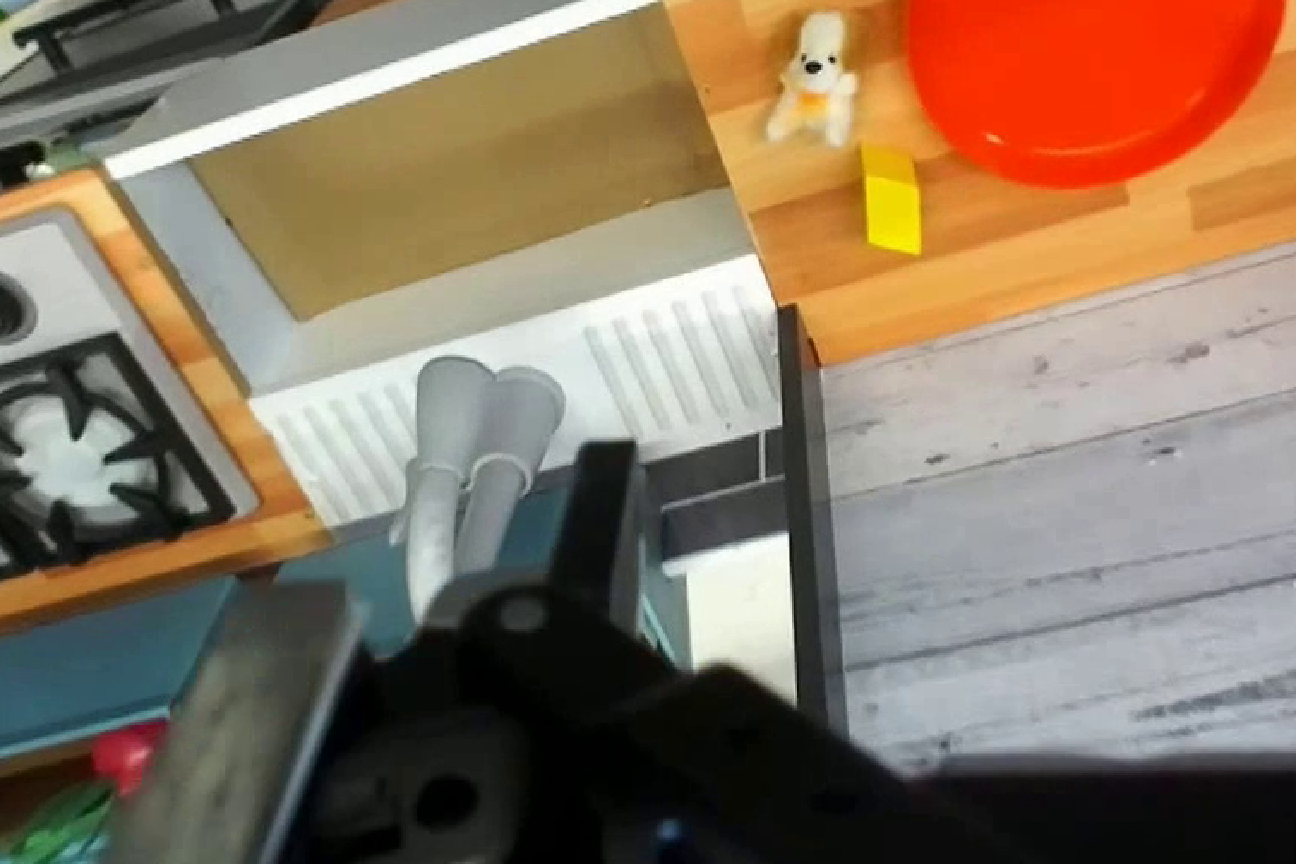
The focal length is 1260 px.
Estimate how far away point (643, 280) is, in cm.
73.1
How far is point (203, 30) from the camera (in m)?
1.034
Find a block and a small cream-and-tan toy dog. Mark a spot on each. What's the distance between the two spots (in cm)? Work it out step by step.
Block: at (890, 175), depth ~ 63.4 cm
Small cream-and-tan toy dog: at (815, 107), depth ~ 63.3 cm
Offset across the image ~ 5.1 cm
Depth offset = 63.4 - 63.3 = 0.1 cm
Straight-line distance = sqrt(offset across the image**2 + depth offset**2) = sqrt(5.1**2 + 0.1**2) = 5.1 cm
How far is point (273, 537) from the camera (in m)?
0.863
